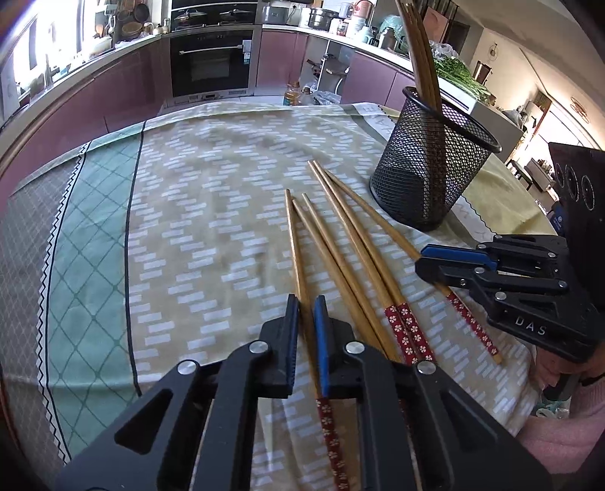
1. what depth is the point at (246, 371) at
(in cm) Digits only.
6.6
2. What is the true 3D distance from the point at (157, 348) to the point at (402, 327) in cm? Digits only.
14.1
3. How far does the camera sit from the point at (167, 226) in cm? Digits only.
14.2
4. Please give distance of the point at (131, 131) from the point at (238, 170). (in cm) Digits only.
16.5
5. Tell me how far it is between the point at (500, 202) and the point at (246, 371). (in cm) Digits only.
38.7
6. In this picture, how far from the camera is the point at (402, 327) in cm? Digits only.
12.6
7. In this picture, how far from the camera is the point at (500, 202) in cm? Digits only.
25.7
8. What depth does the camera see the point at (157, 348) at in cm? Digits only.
9.8
